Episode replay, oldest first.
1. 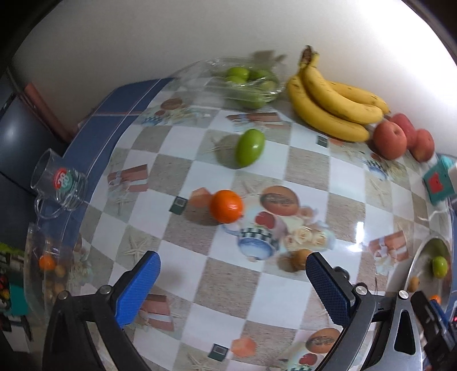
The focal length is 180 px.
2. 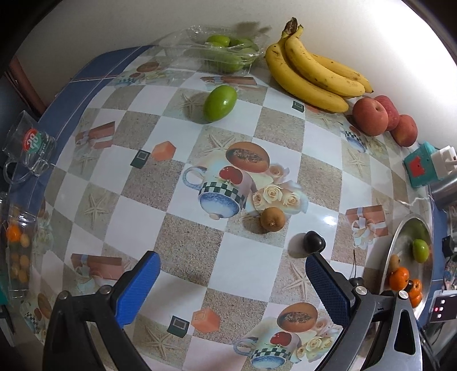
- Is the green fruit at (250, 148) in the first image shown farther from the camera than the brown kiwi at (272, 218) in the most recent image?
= yes
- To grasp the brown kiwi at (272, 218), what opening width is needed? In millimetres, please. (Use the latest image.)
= 27
